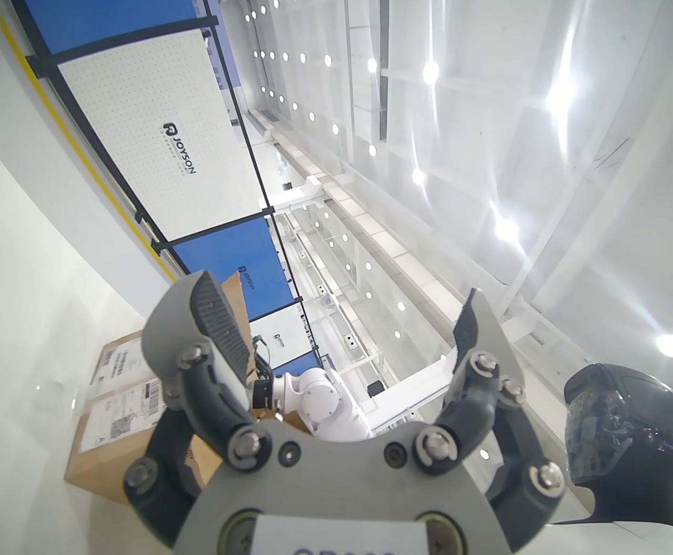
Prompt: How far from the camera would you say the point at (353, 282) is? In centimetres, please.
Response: 802.6 cm.

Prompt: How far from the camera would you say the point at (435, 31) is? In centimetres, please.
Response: 378.2 cm.

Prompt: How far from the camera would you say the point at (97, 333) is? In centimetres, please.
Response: 42.8 cm.

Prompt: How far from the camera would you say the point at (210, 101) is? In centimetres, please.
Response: 188.0 cm.

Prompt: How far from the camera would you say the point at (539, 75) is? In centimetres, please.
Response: 303.0 cm.

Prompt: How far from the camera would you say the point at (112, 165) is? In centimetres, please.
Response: 184.9 cm.

